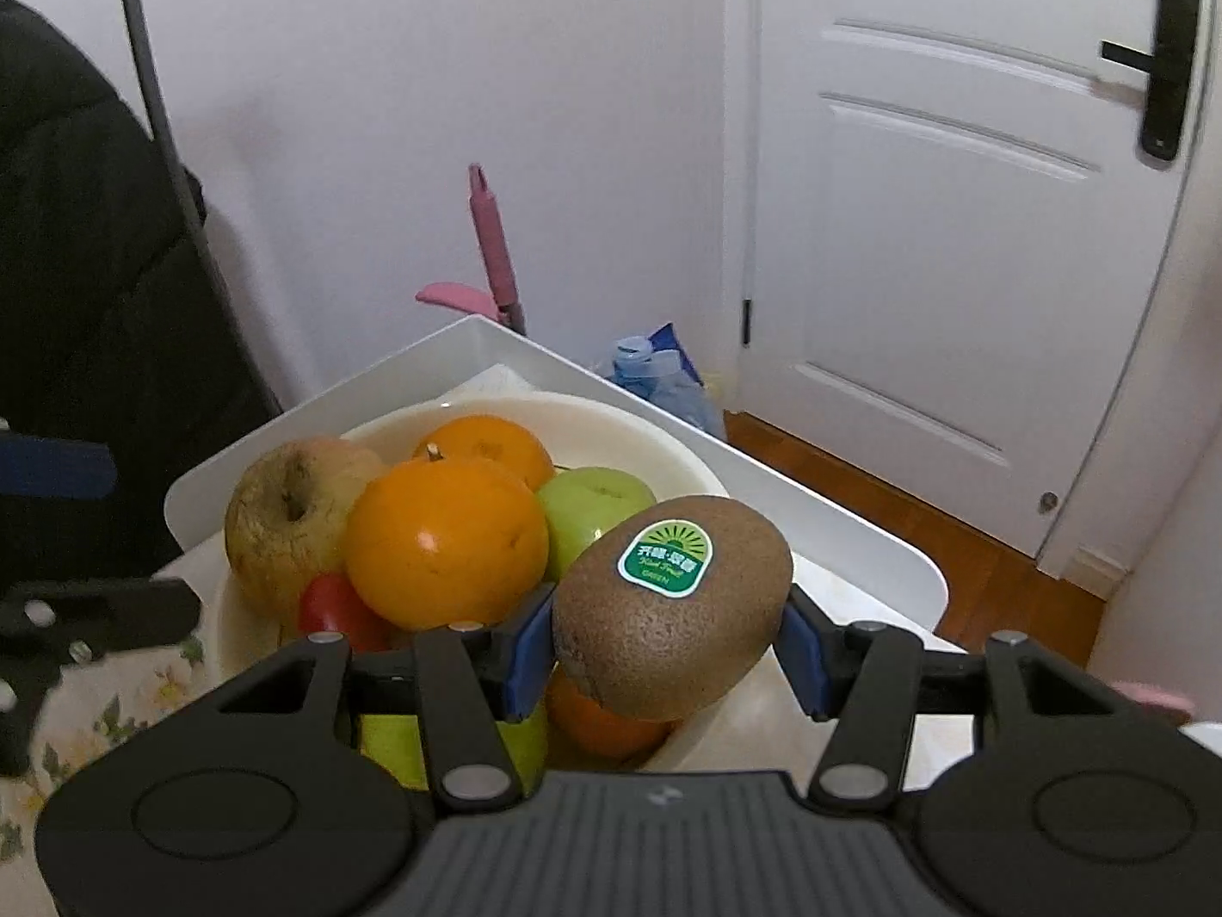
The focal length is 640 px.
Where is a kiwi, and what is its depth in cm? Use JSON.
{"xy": [661, 643], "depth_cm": 11.3}
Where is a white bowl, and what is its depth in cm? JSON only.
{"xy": [584, 433], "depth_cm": 27.4}
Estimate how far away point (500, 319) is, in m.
0.51
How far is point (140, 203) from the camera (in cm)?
39.1
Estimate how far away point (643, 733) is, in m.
0.16
